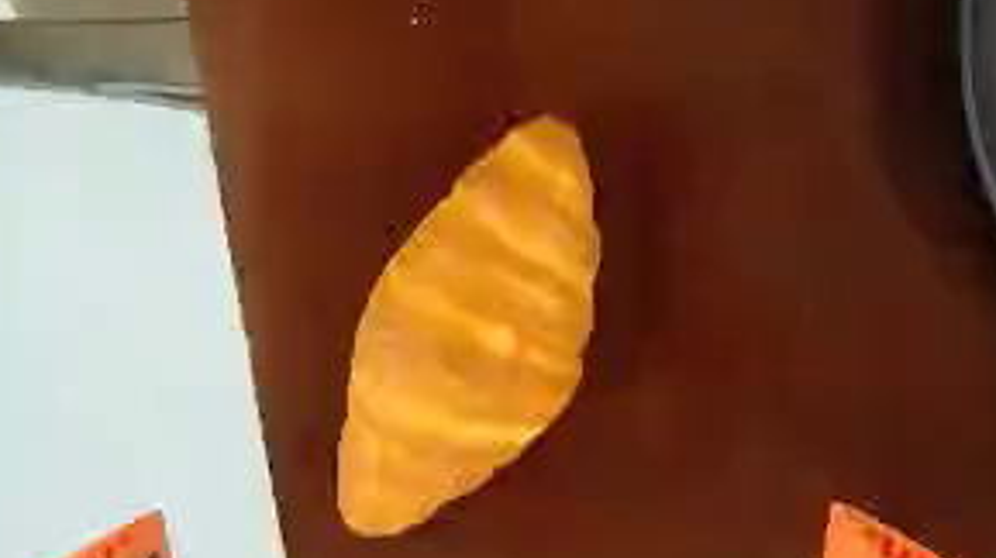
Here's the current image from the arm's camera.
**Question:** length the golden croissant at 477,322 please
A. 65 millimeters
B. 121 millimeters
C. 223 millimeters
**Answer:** B

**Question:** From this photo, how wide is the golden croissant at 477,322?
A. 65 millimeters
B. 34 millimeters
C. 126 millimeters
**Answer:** A

